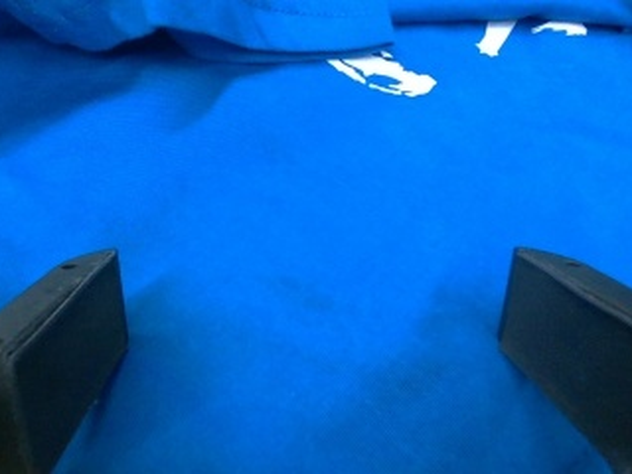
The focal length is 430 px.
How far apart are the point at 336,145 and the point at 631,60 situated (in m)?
0.11

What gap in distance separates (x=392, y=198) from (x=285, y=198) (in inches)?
1.14

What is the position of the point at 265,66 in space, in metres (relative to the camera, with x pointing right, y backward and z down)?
(-0.017, -0.139, -0.056)

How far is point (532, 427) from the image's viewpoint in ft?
0.30

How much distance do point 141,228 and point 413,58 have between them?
0.10 m

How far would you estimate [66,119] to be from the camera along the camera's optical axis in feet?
0.40

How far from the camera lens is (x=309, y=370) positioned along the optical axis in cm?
9.6

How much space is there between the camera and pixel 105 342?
7.5 centimetres

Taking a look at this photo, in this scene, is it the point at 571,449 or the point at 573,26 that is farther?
the point at 573,26

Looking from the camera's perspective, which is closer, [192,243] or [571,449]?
[571,449]

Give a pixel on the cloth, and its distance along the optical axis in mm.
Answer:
(309, 267), 107 mm

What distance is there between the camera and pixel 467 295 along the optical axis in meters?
0.11

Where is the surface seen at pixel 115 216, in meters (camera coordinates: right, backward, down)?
(-0.051, -0.105, -0.005)

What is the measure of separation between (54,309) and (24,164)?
0.07 m

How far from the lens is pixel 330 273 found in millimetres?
107

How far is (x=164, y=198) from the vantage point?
113mm

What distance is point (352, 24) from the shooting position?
141 millimetres

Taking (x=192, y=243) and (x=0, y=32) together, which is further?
(x=0, y=32)
